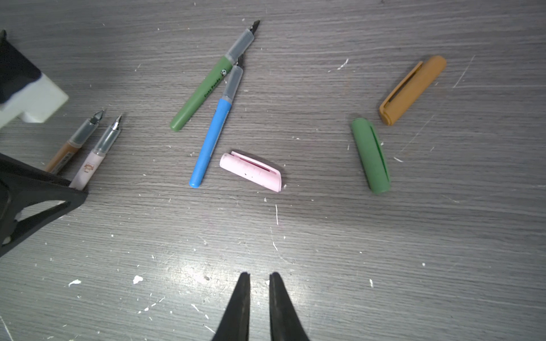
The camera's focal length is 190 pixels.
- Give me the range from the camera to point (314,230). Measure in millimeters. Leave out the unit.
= 167
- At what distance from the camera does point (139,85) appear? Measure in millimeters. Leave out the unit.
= 199
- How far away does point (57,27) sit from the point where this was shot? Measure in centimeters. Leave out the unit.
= 21.7
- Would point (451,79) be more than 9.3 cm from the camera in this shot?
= Yes
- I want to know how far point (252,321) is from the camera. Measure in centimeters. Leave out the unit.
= 17.4
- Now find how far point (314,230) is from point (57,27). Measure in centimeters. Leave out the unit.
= 34.8
